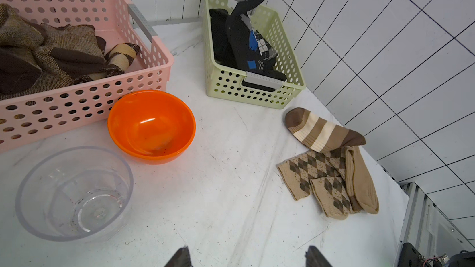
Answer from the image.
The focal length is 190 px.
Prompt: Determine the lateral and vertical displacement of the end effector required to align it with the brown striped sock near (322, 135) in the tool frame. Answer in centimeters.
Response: right: 19 / down: 9

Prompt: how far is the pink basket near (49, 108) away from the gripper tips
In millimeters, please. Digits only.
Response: 283

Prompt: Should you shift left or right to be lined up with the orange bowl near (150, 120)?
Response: left

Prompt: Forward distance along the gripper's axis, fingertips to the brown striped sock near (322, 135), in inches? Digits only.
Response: 13

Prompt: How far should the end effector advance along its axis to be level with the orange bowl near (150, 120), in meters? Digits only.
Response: 0.23

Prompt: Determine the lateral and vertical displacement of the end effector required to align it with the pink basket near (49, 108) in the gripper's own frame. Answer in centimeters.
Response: left: 23 / up: 2

